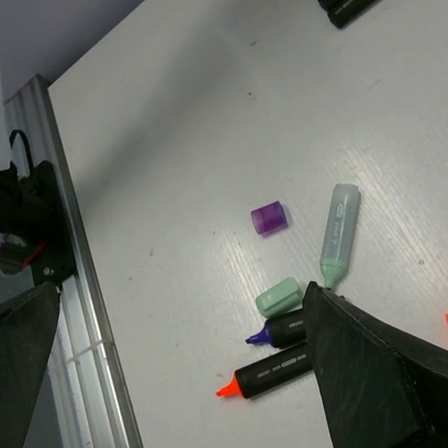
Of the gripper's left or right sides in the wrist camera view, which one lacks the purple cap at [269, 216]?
left
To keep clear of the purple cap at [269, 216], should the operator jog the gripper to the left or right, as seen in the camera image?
left
